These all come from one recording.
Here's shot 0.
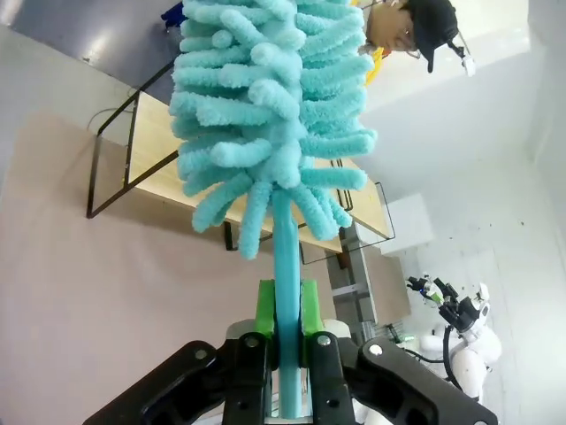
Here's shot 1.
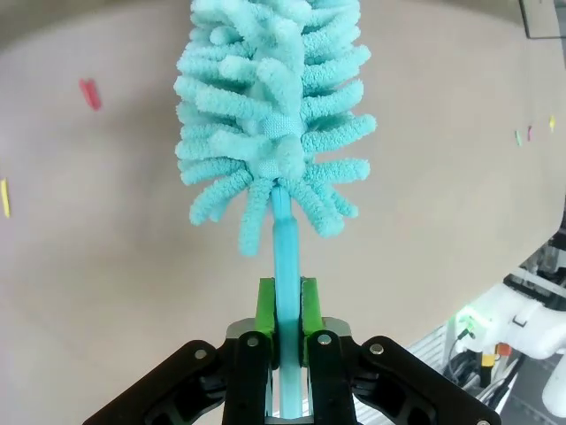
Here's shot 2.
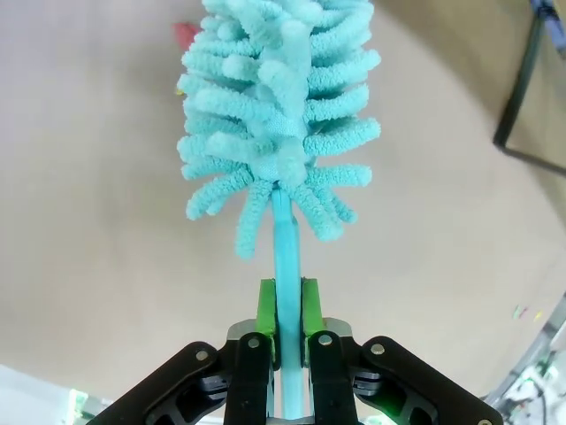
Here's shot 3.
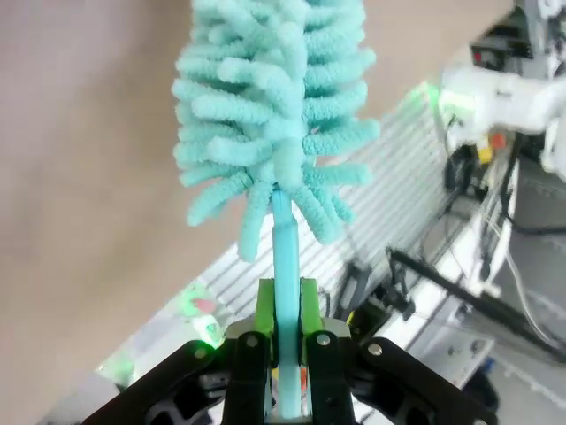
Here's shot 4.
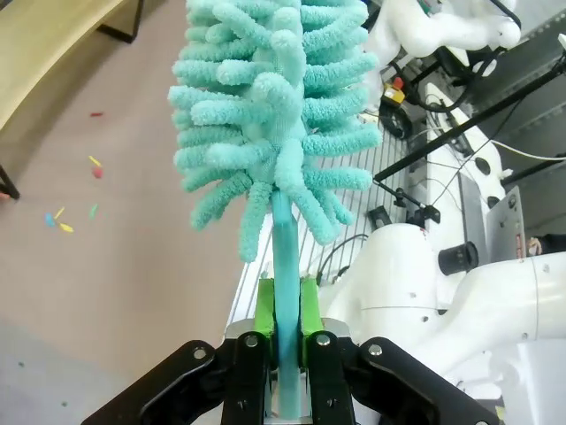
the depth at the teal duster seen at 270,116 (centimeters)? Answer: 10.0 centimetres
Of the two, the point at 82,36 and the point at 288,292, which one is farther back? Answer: The point at 82,36
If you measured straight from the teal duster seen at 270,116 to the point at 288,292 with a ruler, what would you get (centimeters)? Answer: 6.7 centimetres
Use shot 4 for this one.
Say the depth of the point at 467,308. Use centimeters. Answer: 32.0 centimetres
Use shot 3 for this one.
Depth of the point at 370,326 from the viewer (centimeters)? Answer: 74.4 centimetres
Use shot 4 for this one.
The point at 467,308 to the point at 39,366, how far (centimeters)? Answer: 59.8 centimetres
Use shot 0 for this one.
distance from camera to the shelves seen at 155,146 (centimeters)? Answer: 52.8 centimetres
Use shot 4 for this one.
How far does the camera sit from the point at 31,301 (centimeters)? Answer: 37.1 centimetres
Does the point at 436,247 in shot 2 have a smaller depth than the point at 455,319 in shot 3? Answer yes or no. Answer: Yes
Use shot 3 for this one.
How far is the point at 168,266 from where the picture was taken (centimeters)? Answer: 28.4 centimetres
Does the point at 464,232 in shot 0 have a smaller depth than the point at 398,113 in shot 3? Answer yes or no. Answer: No
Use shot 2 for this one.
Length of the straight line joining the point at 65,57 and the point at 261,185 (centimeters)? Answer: 16.0 centimetres
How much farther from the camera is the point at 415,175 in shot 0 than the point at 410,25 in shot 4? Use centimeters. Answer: 265.0 centimetres
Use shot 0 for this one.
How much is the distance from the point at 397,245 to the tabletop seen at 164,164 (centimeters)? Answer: 243.7 centimetres
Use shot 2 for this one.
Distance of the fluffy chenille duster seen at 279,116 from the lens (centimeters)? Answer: 10.5 centimetres
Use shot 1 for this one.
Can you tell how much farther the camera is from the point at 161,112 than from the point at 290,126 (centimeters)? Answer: 10.6 centimetres
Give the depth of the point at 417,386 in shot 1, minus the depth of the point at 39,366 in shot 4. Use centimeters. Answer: -26.3 centimetres
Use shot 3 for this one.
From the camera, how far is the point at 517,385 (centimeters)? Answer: 183.3 centimetres
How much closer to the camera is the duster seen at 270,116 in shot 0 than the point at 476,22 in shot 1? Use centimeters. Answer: 20.4 centimetres
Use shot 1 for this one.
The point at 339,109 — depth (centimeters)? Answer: 11.6 centimetres
